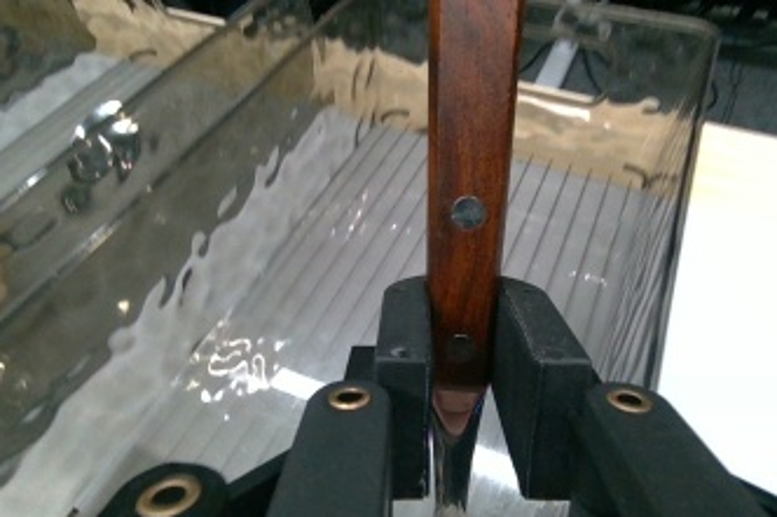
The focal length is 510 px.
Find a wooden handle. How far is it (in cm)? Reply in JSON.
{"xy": [473, 24], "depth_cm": 6.9}
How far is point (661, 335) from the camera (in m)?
0.12
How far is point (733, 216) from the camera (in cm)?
24.9
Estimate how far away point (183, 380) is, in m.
0.20
